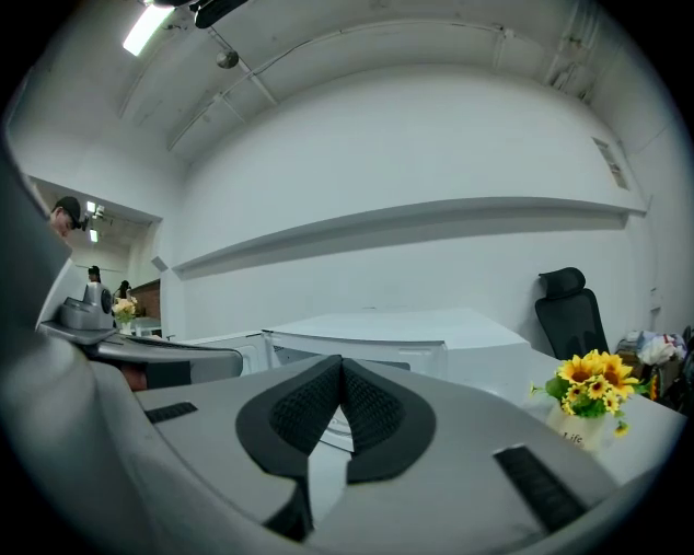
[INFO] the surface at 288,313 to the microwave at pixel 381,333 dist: 94.6 cm
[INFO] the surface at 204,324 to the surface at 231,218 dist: 114.2 cm
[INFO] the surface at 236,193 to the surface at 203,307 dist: 118.7 cm
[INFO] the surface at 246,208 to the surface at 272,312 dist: 79.3 cm
